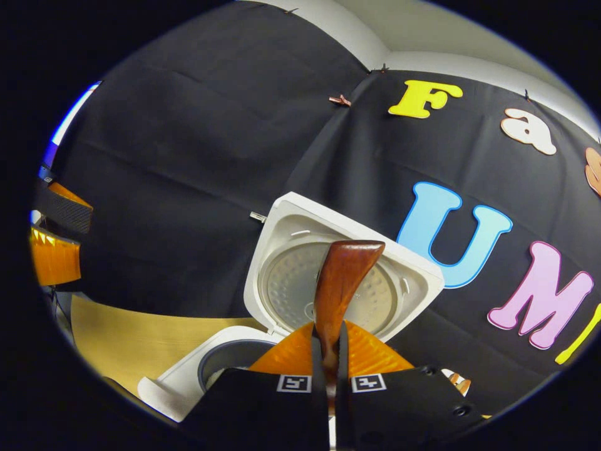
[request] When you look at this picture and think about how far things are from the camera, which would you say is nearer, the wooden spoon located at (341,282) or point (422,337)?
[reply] The wooden spoon located at (341,282) is in front.
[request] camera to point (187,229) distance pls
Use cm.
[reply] The camera is 84.5 cm from point (187,229).
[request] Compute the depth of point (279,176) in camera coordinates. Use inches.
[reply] I'd estimate 30.3 in.
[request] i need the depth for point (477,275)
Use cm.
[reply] I'd say 37.0 cm.
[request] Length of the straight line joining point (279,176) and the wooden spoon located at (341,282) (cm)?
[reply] approx 72.8 cm
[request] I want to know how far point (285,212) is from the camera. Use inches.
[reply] The camera is 8.0 in from point (285,212).
